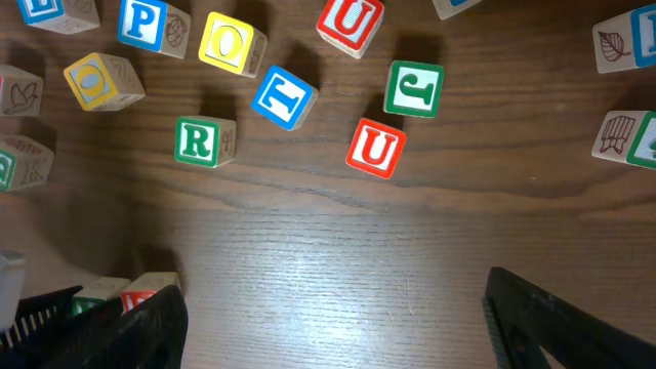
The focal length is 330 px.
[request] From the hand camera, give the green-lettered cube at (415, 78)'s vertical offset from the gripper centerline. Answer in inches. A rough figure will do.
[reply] up by 2
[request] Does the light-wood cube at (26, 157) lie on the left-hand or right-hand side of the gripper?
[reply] left
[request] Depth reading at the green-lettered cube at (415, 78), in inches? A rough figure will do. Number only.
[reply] 8
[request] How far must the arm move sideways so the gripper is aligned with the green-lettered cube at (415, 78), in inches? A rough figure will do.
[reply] right by 2
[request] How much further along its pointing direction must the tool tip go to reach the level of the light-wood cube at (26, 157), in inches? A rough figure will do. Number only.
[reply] 6
